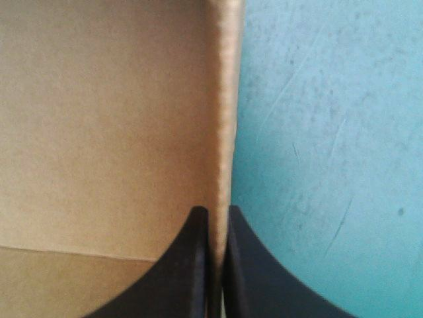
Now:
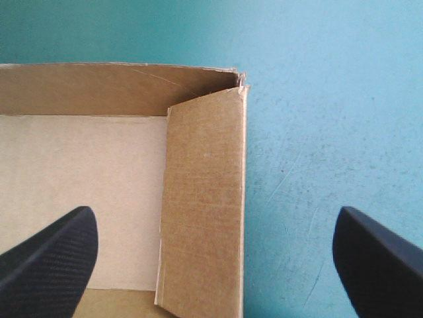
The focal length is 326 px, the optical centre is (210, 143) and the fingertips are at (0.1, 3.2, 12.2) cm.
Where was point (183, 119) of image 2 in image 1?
out of view
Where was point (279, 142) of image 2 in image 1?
[287, 13]
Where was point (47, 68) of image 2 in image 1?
out of view
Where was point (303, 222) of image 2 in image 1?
[322, 141]
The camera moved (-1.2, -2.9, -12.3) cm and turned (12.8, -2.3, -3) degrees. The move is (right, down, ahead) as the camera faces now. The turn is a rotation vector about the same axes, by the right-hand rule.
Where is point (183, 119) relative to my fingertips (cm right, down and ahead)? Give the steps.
In image 1: out of view, so can't triangulate
Depth by eye ~ 29.0 cm
Right of the camera = (x - centre x) * depth / focal length = (183 - 210) * 29.0 / 326 = -2.4 cm
Down from the camera = (y - centre y) * depth / focal length = (119 - 143) * 29.0 / 326 = -2.1 cm
Offset = (right, down, depth) - fingertips = (-2.4, -2.1, 29.0) - (0.1, 3.2, 12.2) = (-2.5, -5.3, 16.8) cm
If I closed now, would that point be between the fingertips? no
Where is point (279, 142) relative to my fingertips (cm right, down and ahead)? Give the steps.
In image 1: (287, 13)
Lens distortion: small
Without the rotation = (287, 13) rotated by (-12.8, 2.3, 3) degrees = (301, 95)
Disparity in y = 95 - 142 = -47 px
Pixels from centre = 95 - 143 = -48 px
Depth = (focal length * move down - pixels from centre * move ahead) / disparity = (326 * (-2.9) - (-48) * (-12.3)) / (-47) = (-945.4 - 590.4) / (-47) = -1535.8 / (-47) = 32.7 cm
Right of the camera = (x - centre x) * depth / focal length = (279 - 210) * 32.7 / 326 = 6.9 cm
Down from the camera = (y - centre y) * depth / focal length = (142 - 143) * 32.7 / 326 = -0.1 cm
Offset = (right, down, depth) - fingertips = (6.9, -0.1, 32.7) - (0.1, 3.2, 12.2) = (6.8, -3.3, 20.5) cm
If I closed now, would that point be between the fingertips? no
